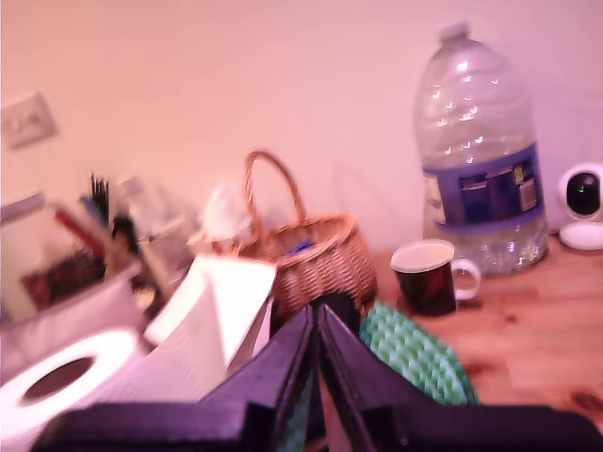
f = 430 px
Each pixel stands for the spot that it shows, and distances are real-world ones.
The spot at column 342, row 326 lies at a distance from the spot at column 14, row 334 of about 0.682 metres.
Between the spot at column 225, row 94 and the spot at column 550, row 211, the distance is 0.565 metres.
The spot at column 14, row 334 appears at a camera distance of 0.622 metres.
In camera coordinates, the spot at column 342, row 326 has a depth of 0.114 metres.
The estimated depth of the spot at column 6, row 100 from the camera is 0.882 metres.
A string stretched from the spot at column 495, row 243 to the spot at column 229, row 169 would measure 0.487 metres.
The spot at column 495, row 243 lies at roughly 0.595 metres from the camera.
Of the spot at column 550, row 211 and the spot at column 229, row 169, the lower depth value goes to the spot at column 550, row 211.
